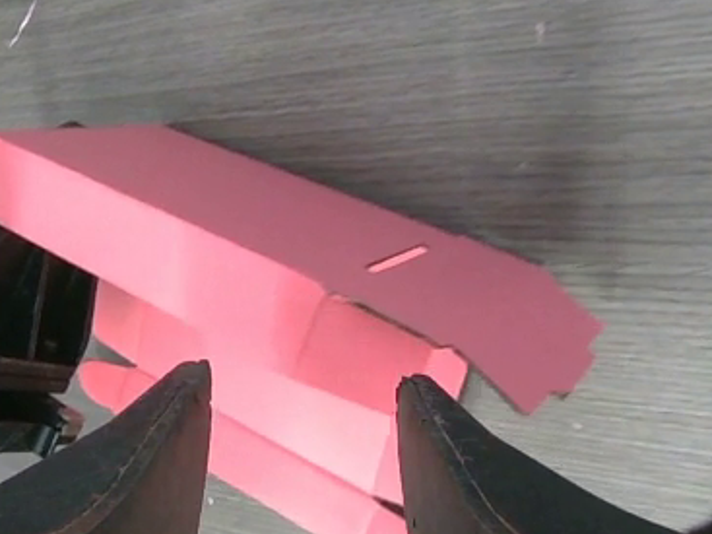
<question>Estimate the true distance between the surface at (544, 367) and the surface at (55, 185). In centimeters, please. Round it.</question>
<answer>Estimated: 14 centimeters.</answer>
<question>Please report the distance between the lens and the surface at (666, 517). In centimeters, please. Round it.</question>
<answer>The surface at (666, 517) sits about 23 centimeters away.</answer>
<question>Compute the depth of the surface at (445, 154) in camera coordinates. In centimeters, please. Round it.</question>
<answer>The depth is 24 centimeters.</answer>
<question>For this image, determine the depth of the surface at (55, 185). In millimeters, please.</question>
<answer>About 204 millimeters from the camera.</answer>
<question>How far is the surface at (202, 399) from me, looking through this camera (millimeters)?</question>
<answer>133 millimeters or so.</answer>
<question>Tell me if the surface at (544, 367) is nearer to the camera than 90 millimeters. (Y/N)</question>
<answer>N</answer>
